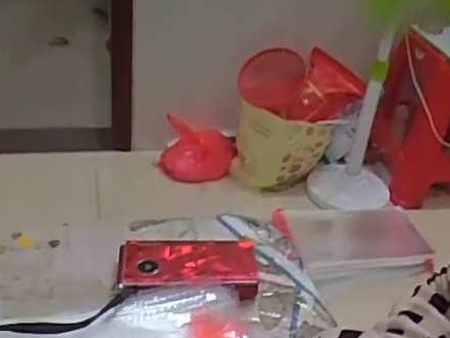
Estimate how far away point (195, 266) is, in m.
0.44
